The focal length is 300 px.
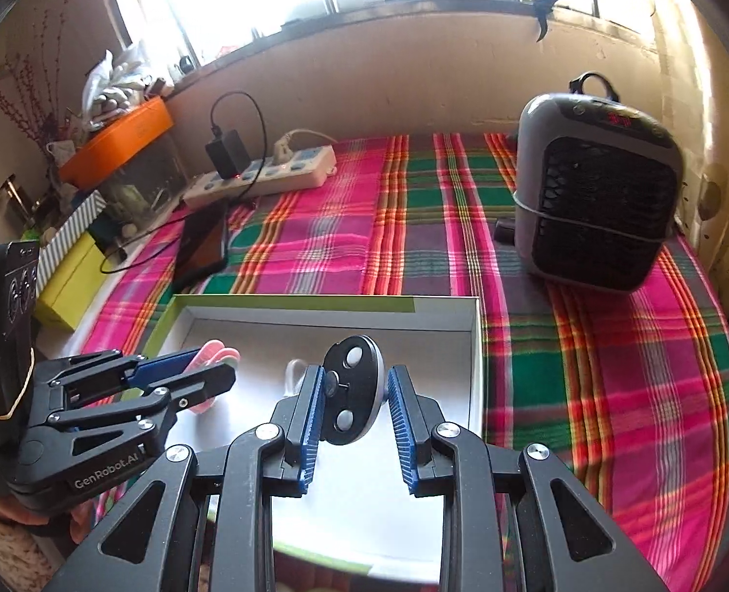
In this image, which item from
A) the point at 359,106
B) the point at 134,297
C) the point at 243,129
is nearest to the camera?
the point at 134,297

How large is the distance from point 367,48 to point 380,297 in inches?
15.79

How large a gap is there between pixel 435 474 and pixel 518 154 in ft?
0.579

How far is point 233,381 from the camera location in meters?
0.159

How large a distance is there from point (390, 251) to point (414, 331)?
0.084 meters

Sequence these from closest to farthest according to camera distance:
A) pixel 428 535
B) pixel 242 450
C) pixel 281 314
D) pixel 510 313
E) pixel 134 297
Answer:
pixel 242 450
pixel 428 535
pixel 510 313
pixel 281 314
pixel 134 297

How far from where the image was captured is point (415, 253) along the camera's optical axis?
242mm

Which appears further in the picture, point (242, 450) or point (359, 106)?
point (359, 106)

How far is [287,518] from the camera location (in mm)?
131

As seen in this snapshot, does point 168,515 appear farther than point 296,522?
No

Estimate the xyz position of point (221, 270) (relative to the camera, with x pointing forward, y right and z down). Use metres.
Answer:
(0.284, -0.147, -0.027)

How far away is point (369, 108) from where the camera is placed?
0.409m

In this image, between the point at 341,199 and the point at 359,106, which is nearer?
the point at 341,199

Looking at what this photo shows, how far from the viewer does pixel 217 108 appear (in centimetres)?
42.5

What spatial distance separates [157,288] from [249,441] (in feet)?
1.062

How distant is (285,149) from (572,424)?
0.432 m

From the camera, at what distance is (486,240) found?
235 mm

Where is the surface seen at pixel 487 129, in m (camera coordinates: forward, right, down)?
(0.383, 0.191, -0.257)

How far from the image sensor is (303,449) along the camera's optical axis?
72 mm

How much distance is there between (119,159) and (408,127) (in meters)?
0.489

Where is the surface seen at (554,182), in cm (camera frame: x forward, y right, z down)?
(13.6, 10.8, -6.4)

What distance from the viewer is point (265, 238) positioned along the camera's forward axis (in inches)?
11.96

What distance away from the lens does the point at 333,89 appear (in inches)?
15.45
